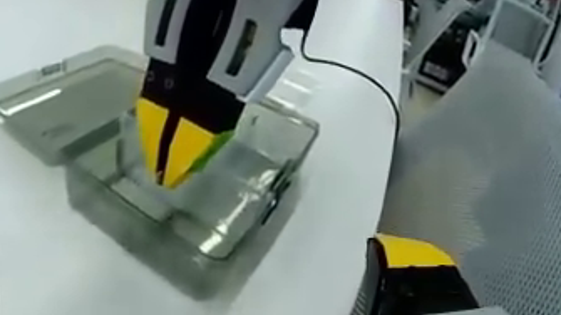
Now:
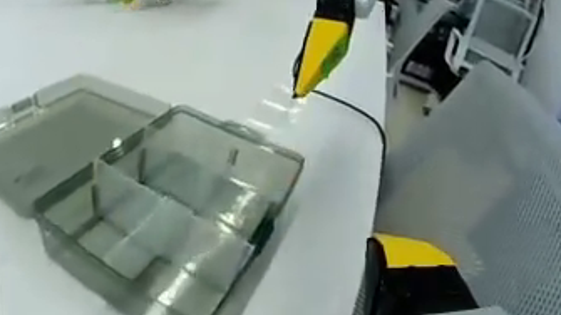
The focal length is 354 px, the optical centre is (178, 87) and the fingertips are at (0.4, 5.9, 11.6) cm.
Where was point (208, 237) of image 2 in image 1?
[226, 193]
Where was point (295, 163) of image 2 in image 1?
[311, 129]
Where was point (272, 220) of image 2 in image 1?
[288, 177]
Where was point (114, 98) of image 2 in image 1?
[139, 66]
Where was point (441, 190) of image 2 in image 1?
[450, 164]
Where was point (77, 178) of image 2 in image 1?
[104, 130]
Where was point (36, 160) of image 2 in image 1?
[63, 117]
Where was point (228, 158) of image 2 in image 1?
[247, 123]
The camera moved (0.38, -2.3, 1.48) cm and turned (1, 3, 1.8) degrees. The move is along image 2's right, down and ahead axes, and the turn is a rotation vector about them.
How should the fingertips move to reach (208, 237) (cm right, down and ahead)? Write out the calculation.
In image 1: (226, 193)
Lens distortion: too large to triangulate
Depth by eye ≈ 22.9 cm
Right of the camera ≈ 2.1 cm
Down from the camera ≈ 10.3 cm
From the fingertips = (right, down, depth) - fingertips = (2.1, 10.3, 22.9) - (0.4, 5.9, 11.6) = (1.7, 4.4, 11.3) cm
Would the fingertips close on that exact spot? no
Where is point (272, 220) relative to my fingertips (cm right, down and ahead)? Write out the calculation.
In image 1: (288, 177)
Lens distortion: too large to triangulate
Depth by eye ≈ 19.7 cm
Right of the camera ≈ 5.7 cm
Down from the camera ≈ 8.0 cm
From the fingertips = (right, down, depth) - fingertips = (5.7, 8.0, 19.7) - (0.4, 5.9, 11.6) = (5.3, 2.1, 8.1) cm
Would the fingertips close on that exact spot? no
